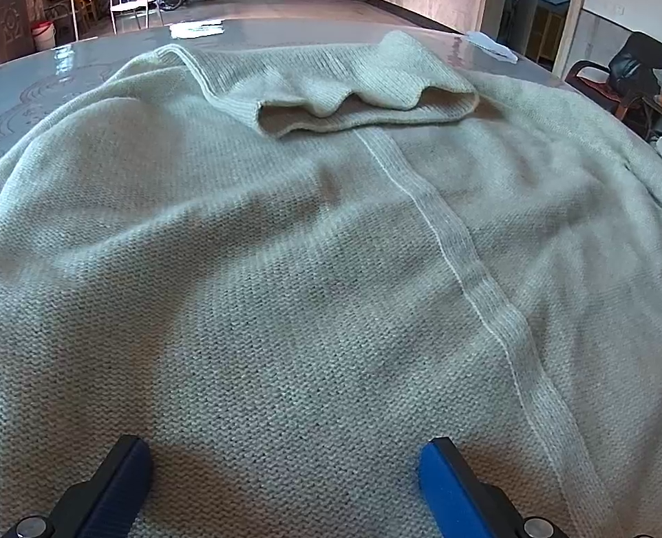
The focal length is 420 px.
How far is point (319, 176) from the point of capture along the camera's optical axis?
229 mm

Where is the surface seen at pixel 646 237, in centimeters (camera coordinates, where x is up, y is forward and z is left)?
(3.2, 24.2, -22.5)

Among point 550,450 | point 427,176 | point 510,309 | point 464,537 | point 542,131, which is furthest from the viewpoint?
point 542,131

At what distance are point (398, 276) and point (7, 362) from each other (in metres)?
0.150

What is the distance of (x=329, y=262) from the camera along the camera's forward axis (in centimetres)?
17.8

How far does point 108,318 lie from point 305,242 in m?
0.089

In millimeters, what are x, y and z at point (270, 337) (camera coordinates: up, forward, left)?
(-24, 147, 21)

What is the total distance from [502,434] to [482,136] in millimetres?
244

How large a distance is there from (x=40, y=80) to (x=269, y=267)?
454 mm

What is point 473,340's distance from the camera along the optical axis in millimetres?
157

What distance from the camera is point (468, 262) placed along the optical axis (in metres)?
0.190

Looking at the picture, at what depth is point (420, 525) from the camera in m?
0.104

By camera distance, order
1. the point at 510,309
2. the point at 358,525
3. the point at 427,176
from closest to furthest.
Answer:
the point at 358,525 → the point at 510,309 → the point at 427,176

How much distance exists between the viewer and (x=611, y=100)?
90.10 inches

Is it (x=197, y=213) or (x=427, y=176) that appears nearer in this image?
(x=197, y=213)

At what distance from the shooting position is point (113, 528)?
2.84 inches

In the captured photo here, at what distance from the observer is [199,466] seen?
10.8cm

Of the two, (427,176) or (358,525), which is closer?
(358,525)

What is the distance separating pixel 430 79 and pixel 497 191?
4.73 inches

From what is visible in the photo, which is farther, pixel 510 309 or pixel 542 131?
pixel 542 131

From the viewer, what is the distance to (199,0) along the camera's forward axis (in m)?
5.053

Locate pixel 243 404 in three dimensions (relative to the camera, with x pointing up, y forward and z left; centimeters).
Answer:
(-4.2, 12.6, 2.7)

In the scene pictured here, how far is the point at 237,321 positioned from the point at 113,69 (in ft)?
1.314
